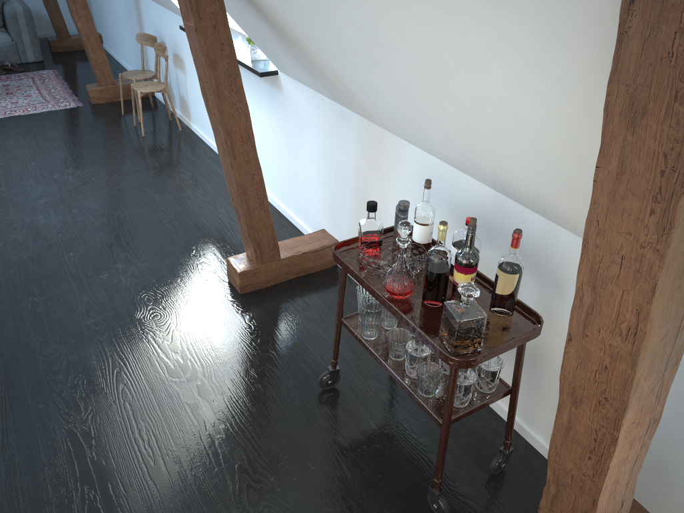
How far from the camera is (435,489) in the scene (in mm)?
2075

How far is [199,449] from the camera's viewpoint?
2347mm

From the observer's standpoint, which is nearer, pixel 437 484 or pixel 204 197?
pixel 437 484

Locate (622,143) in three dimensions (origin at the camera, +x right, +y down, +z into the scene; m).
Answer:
(0.42, -0.17, 0.88)

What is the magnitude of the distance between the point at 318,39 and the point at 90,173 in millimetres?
2838

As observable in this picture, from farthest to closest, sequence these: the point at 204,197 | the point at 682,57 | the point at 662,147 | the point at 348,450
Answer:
the point at 204,197
the point at 348,450
the point at 662,147
the point at 682,57

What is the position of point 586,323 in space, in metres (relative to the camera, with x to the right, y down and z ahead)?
(0.45, 0.12, 1.10)

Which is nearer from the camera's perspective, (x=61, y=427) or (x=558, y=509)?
(x=558, y=509)

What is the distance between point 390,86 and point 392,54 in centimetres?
29

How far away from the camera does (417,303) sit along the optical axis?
79.1 inches

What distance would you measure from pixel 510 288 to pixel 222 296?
176cm

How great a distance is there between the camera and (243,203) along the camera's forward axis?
296 cm

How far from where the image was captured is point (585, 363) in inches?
45.5

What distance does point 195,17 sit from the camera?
7.92ft

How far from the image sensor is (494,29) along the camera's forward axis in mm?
1203

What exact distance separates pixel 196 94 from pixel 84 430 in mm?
3230

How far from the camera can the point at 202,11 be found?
242 centimetres

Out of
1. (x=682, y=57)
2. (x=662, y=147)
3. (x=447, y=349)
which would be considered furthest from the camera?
(x=447, y=349)

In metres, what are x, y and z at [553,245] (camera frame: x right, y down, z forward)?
(0.72, -0.04, 2.03)

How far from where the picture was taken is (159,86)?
16.5 feet

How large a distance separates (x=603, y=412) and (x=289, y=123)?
2753 mm

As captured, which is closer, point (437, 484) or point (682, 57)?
point (682, 57)

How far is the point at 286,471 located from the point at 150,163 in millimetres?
3093
